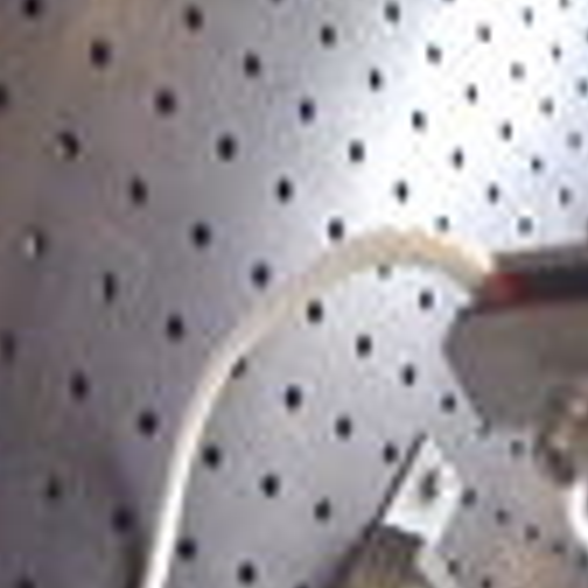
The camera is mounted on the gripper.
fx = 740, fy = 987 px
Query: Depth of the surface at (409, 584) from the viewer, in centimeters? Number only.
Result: 26.2
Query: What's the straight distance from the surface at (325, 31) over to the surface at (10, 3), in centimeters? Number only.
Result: 12.0
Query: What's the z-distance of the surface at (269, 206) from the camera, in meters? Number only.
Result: 0.256
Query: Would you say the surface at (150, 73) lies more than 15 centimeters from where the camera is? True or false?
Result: True
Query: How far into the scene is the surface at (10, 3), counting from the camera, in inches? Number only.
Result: 8.1
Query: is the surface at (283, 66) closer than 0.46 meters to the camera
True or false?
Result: True
